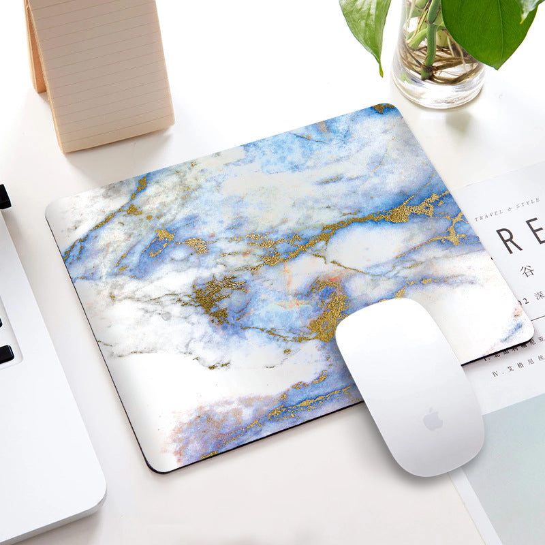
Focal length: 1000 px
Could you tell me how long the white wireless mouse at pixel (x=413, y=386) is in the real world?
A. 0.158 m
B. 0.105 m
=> B
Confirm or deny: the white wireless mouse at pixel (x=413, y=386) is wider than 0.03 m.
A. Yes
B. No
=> A
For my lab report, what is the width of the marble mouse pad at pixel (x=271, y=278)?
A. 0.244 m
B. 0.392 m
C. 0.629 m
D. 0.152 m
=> A
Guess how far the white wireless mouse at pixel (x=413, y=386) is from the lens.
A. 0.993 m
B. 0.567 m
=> B
